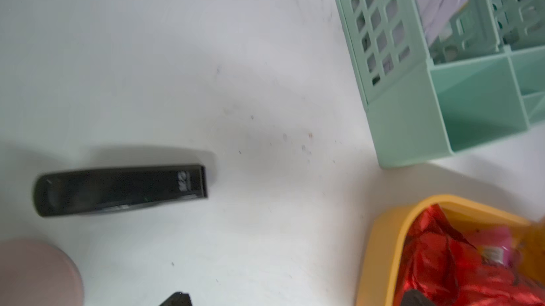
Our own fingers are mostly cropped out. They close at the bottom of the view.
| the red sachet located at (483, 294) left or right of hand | Right |
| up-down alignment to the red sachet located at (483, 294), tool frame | Down: 5cm |
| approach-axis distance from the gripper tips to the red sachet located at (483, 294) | 4cm |
